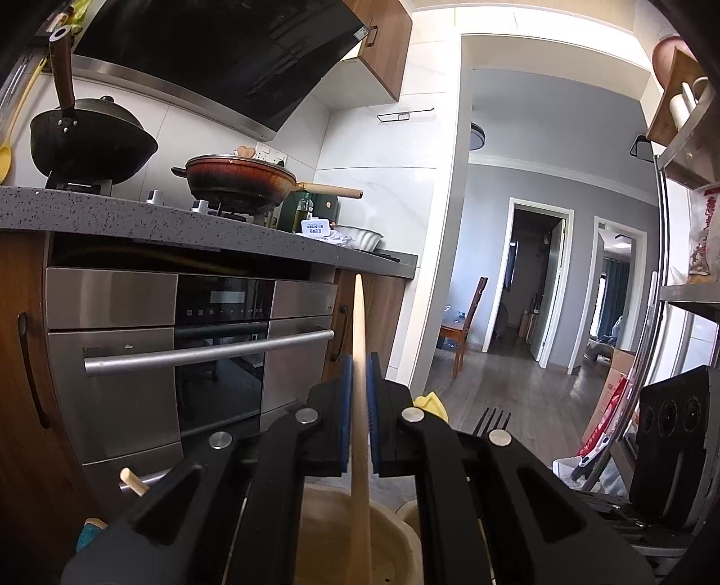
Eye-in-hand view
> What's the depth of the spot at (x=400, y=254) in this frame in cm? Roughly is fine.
105 cm
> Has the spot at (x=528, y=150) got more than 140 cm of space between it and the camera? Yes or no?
yes
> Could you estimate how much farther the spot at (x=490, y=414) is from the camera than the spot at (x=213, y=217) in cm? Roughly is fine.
127 cm
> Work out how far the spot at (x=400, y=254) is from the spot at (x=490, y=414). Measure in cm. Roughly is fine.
133 cm
